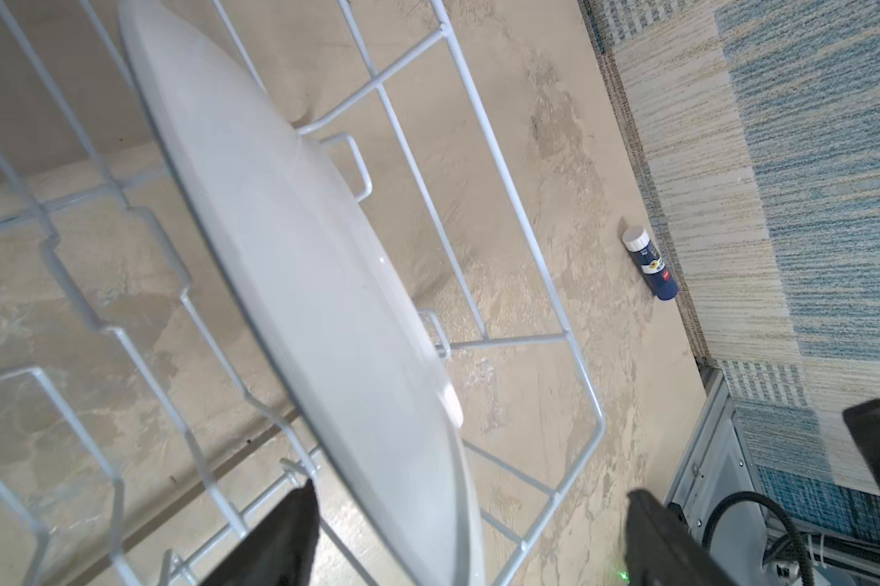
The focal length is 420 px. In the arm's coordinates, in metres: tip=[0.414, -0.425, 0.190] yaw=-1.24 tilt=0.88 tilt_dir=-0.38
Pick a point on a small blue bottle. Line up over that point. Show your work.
Small blue bottle: at (636, 240)
Spot straight below the gripper: (467, 516)
Gap right in the picture ≈ 0.351 m
Gap up in the picture ≈ 0.143 m
Picture right, in the arm's axes = (cos(yaw), sin(yaw)) = (cos(-1.24), sin(-1.24)) = (0.325, -0.946)
Picture up, in the arm's axes = (-sin(yaw), cos(yaw)) = (0.946, 0.325)
Move = gap right · picture right + gap up · picture up = 0.351 · (0.325, -0.946) + 0.143 · (0.946, 0.325) = (0.249, -0.286) m
Target = tip + move = (0.414, -0.425) + (0.249, -0.286) = (0.663, -0.711) m
Distance to move = √(0.249² + (-0.286)²) = 0.379 m
Lined up to begin with (within 0.02 m)? 0.379 ≥ 0.02, so no
